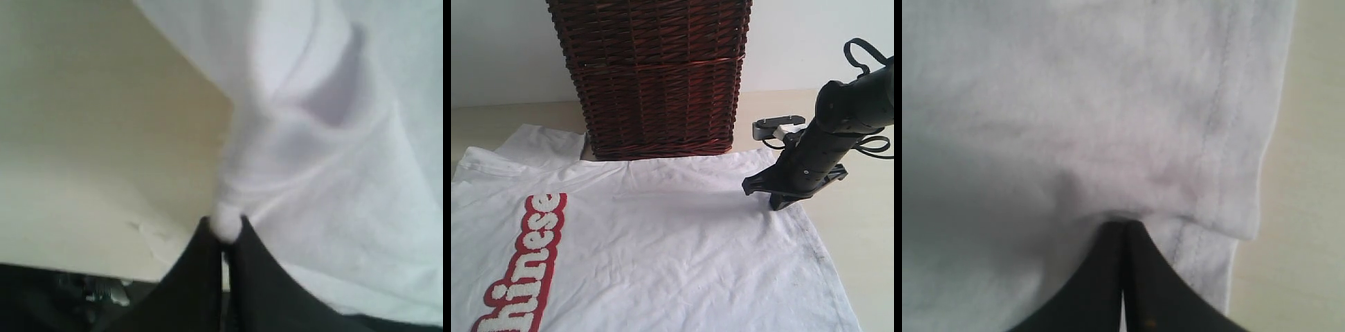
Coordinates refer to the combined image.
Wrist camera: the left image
> How far forward must the end effector still travel before its fingertips come level with the T-shirt at (332, 137) in millimetres?
~32 mm
> What two moves in the plane at right angles to the fingers would put the TCP in line with the T-shirt at (332, 137) in millimetres?
Right 44 mm and up 28 mm
